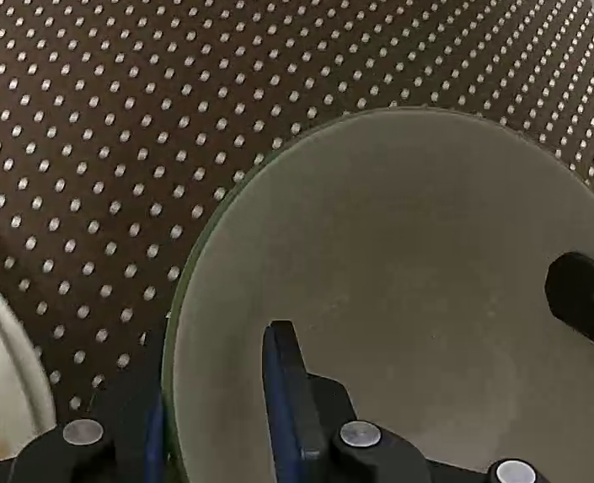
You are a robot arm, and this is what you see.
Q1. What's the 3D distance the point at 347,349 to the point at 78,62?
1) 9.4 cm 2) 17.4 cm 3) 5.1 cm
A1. 2) 17.4 cm

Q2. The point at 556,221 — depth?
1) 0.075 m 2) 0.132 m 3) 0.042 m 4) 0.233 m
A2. 2) 0.132 m

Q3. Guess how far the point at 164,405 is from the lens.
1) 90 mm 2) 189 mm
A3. 1) 90 mm

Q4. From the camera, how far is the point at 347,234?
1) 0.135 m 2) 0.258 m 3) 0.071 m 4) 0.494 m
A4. 1) 0.135 m

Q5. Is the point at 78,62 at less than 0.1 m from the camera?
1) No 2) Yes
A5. 1) No

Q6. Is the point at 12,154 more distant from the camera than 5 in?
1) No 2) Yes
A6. 2) Yes

